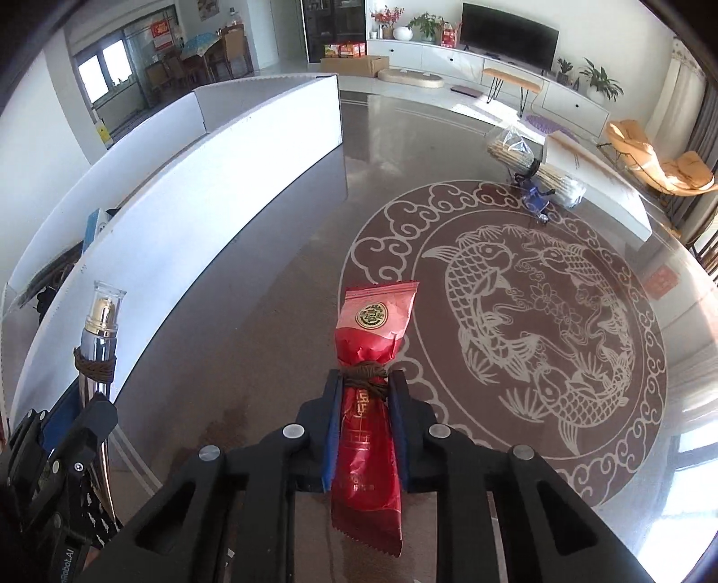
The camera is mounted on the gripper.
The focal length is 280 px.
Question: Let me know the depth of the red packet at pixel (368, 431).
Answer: 0.10 meters

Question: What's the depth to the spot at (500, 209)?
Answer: 0.25 meters

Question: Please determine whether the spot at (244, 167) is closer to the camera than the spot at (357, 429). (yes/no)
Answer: no

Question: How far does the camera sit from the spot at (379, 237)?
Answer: 0.23 meters

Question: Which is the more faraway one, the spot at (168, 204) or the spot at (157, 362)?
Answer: the spot at (157, 362)

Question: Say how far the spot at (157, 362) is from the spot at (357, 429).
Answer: 0.19 meters

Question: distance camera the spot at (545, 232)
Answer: 0.24 meters

